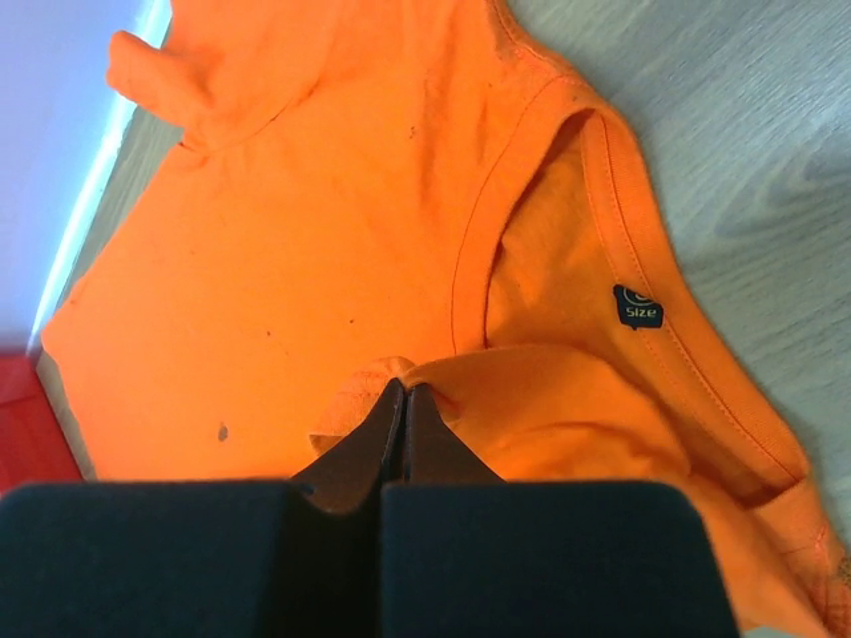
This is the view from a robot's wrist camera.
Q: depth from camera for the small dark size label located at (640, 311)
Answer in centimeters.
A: 18.5
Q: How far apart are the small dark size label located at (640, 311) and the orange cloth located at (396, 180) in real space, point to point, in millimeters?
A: 124
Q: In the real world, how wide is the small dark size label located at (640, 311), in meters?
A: 0.016
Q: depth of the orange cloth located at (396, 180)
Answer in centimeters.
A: 24.3
